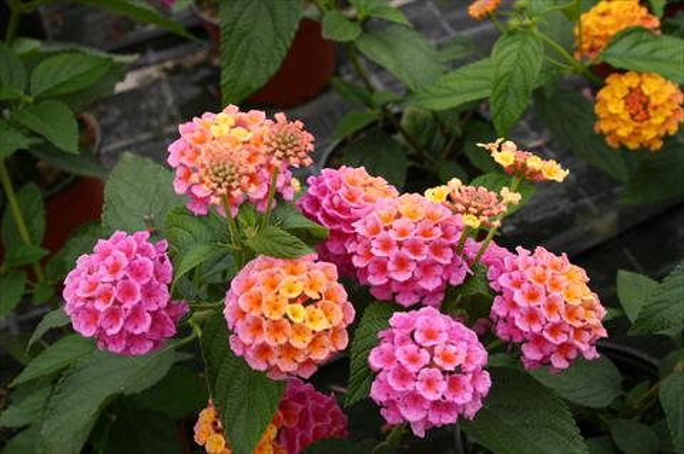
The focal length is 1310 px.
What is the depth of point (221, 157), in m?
0.43
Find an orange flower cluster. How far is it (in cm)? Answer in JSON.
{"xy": [288, 315], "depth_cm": 42.4}
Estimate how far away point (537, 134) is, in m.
0.91
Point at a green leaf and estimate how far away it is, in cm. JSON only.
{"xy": [364, 350], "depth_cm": 44.8}
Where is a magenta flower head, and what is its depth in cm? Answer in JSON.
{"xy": [428, 370], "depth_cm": 42.2}
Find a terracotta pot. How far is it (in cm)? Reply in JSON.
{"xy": [294, 66], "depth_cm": 96.5}
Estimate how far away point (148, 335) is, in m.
0.45
